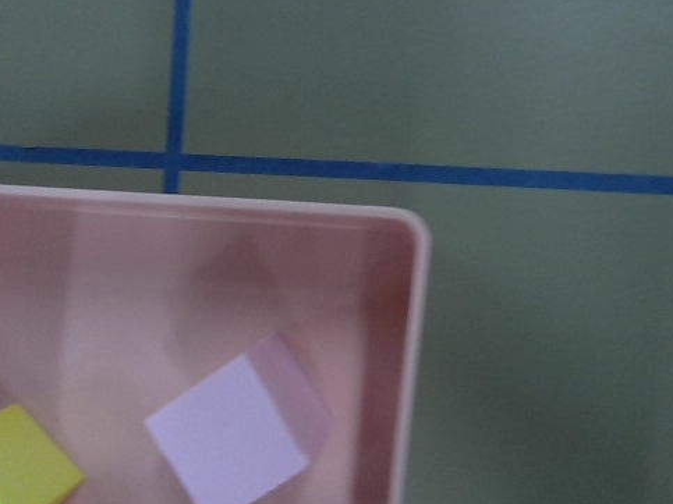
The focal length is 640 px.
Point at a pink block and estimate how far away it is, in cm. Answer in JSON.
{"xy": [251, 426], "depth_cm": 31.2}
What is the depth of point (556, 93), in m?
0.354
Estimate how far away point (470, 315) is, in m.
0.359
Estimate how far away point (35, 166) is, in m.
0.397
